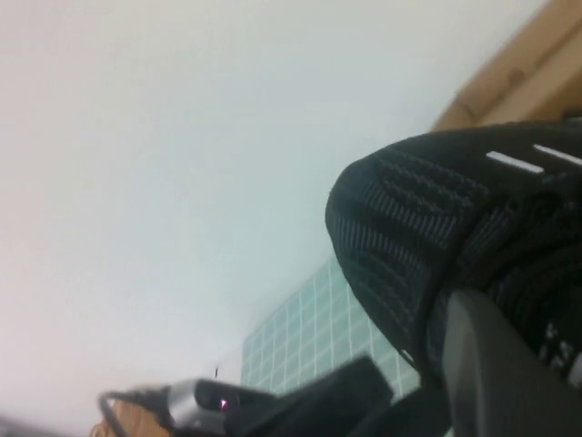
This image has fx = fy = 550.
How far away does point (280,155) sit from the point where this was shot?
Somewhere near 30.1 in.
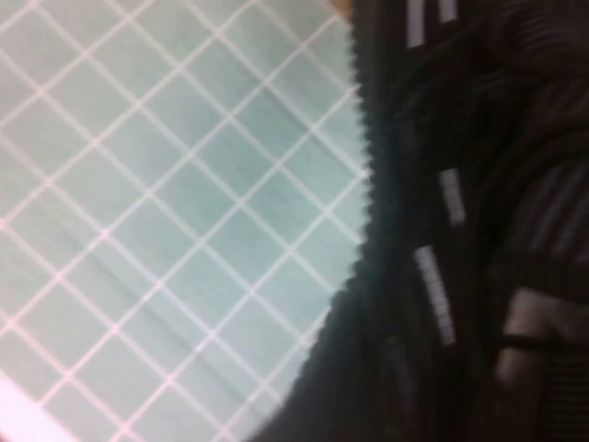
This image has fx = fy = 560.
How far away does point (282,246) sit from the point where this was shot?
Somewhere near 15.8 in.
